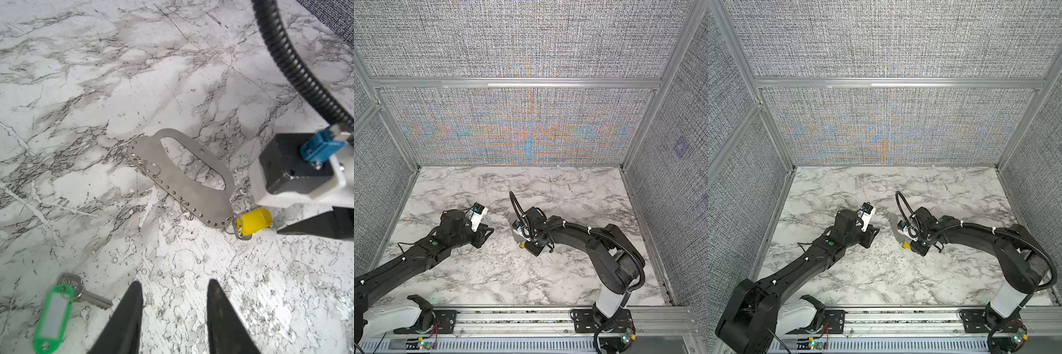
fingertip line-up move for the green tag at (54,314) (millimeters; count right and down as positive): [-101, 94]
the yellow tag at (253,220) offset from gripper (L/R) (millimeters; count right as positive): 96
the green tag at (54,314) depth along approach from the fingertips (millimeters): 49
